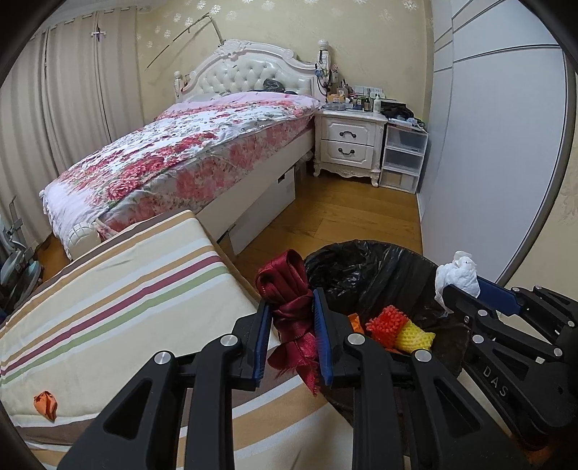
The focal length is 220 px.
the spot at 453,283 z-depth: 0.13 m.
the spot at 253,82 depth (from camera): 1.70 m.
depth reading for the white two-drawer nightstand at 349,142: 1.48 m.
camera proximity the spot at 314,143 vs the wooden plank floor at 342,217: The wooden plank floor at 342,217.
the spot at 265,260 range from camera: 1.10 m.
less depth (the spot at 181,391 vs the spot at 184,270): The spot at 181,391.
